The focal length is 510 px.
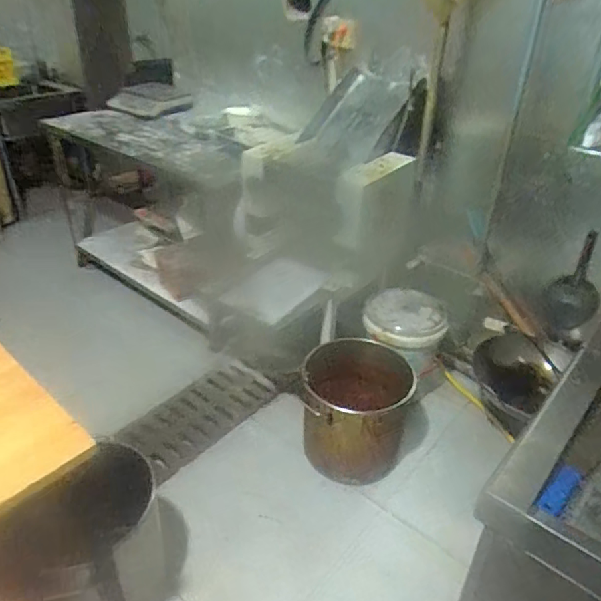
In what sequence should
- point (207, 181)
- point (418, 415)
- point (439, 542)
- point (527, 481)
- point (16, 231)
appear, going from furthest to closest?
point (16, 231)
point (207, 181)
point (418, 415)
point (439, 542)
point (527, 481)

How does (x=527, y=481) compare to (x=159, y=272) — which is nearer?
(x=527, y=481)

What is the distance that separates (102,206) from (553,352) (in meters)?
2.093

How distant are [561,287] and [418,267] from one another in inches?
21.01

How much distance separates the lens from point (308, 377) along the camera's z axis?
5.619 feet

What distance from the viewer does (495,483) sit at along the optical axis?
2.599 feet

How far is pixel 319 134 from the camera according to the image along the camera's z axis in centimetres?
197.1

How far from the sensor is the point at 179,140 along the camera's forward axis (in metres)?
2.150

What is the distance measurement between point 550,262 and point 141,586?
1719mm

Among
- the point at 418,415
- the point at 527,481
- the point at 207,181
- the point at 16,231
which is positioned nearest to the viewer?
the point at 527,481

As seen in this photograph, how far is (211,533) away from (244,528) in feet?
0.324

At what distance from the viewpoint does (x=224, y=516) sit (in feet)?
5.118

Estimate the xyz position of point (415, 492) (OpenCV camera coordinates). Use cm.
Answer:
(36.2, 60.8, 161.4)

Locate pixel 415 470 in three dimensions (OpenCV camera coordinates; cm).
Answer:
(38.8, 57.5, 173.0)

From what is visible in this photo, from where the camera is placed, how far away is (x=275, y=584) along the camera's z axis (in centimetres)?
140.5

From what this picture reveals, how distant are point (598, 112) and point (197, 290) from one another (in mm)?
1610

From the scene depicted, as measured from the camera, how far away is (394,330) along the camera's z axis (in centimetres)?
182.0

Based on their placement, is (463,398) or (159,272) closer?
(463,398)

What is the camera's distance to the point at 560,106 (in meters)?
1.691

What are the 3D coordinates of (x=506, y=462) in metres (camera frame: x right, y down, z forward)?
(0.336, 0.264, 0.833)

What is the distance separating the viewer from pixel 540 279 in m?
1.946

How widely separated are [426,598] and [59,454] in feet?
3.301

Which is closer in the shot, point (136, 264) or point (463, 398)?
point (463, 398)
